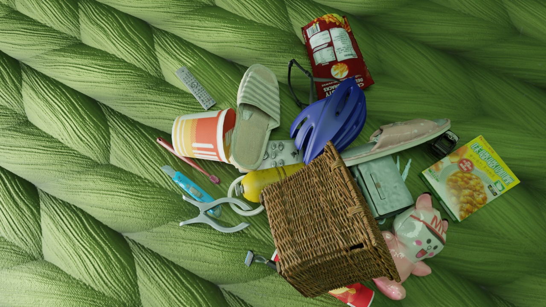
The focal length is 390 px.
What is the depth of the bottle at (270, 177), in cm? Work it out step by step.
Opposite edges: (252, 202), (301, 162)
Actual size parallel to the image plane ≈ 13.8 cm
Size in pixels = √((301 − 252)² + (202 − 162)²) = 63 px
Distance from the camera = focal length × actual size ÷ size in pixels = 390 × 13.8 ÷ 63 = 85.4 cm
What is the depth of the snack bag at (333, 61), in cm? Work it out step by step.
Opposite edges: (311, 20), (330, 95)
Actual size parallel to the image plane ≈ 18.7 cm
Size in pixels = √((330 − 311)² + (95 − 20)²) = 77 px
Distance from the camera = focal length × actual size ÷ size in pixels = 390 × 18.7 ÷ 77 = 94.7 cm
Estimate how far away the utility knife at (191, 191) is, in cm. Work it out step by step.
Opposite edges: (166, 165), (220, 215)
Actual size parallel to the image plane ≈ 17.0 cm
Size in pixels = √((220 − 166)² + (215 − 165)²) = 74 px
Distance from the camera = focal length × actual size ÷ size in pixels = 390 × 17.0 ÷ 74 = 89.6 cm
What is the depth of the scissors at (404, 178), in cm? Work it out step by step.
Opposite edges: (399, 156), (380, 224)
Actual size parallel to the image plane ≈ 15.9 cm
Size in pixels = √((399 − 380)² + (224 − 156)²) = 71 px
Distance from the camera = focal length × actual size ÷ size in pixels = 390 × 15.9 ÷ 71 = 87.3 cm
